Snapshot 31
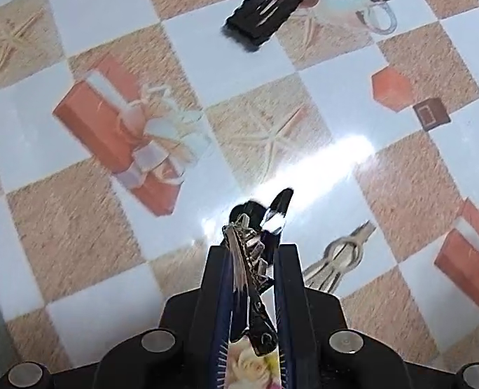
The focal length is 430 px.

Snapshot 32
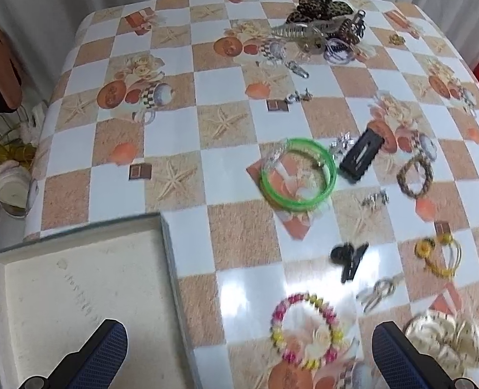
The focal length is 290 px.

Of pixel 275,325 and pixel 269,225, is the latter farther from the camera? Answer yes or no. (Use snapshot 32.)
Yes
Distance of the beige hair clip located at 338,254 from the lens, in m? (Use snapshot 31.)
0.241
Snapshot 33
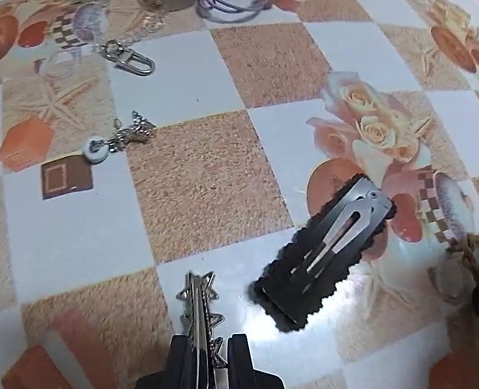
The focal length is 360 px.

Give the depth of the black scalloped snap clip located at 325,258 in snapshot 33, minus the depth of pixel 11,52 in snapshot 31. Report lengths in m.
-0.091
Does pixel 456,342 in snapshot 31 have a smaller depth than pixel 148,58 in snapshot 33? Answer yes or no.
No
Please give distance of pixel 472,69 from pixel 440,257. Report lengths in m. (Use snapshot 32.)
1.229
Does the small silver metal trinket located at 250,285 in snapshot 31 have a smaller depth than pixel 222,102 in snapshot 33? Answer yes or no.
Yes
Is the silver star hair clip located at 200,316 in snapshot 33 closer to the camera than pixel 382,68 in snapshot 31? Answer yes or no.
Yes
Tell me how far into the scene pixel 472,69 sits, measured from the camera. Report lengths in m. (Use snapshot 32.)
0.915
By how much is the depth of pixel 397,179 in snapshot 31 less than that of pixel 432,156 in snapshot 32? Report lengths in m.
0.074
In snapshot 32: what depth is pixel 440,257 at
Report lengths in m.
0.272
